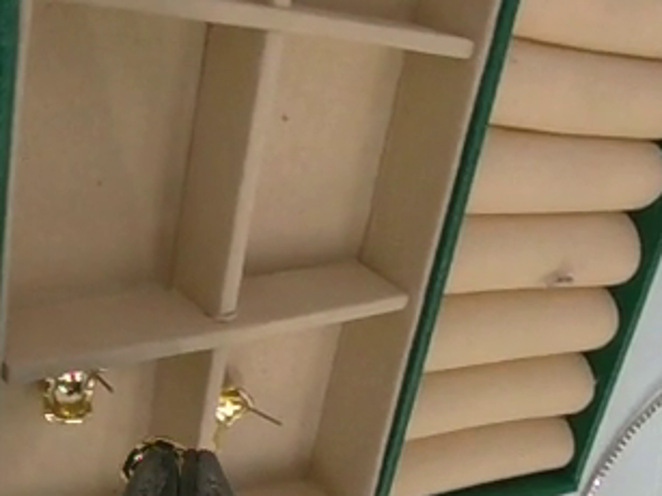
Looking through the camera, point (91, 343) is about 138 mm away.
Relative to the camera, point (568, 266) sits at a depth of 204 mm.
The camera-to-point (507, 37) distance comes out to 166 mm.
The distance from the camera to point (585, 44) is 187 mm.
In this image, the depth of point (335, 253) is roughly 182 mm.
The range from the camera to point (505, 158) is 183 mm.
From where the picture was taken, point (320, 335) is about 185 mm away.
